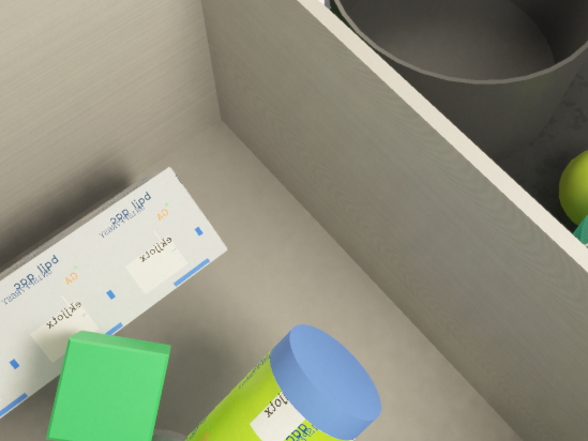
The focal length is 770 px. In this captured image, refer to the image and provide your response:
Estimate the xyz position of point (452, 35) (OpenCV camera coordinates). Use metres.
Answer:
(0.133, -0.155, 0.634)

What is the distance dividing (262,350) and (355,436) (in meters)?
0.158

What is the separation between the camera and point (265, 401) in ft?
1.202

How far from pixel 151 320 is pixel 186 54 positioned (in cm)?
18.2

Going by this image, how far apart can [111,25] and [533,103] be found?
0.917ft

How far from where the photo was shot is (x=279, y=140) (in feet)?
1.709

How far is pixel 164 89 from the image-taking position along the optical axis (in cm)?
52.2

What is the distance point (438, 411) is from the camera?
501 millimetres

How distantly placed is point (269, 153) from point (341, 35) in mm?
200

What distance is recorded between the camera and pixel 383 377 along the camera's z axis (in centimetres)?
51.1

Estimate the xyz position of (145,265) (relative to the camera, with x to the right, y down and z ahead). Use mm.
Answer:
(-86, 26, 451)

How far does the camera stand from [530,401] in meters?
0.442

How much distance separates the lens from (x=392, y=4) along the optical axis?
0.649 metres

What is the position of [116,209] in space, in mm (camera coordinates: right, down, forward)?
(-102, -7, 445)

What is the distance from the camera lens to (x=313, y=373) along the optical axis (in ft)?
1.191

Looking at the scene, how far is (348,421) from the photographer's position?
1.176 ft
